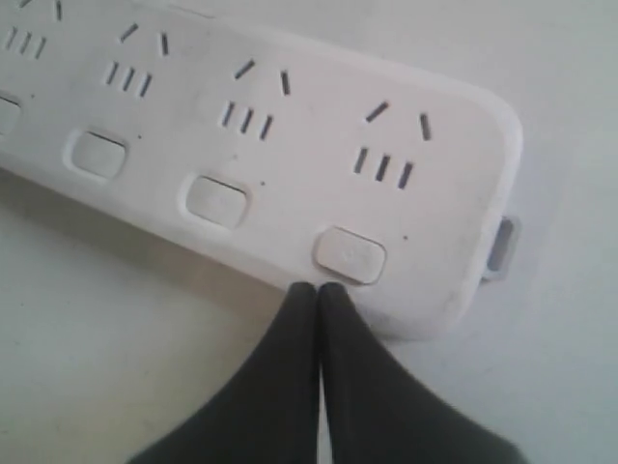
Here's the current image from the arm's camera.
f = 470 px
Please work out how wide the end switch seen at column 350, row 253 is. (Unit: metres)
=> 0.011
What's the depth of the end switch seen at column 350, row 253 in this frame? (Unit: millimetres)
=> 120
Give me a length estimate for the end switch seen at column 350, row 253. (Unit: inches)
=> 0.7
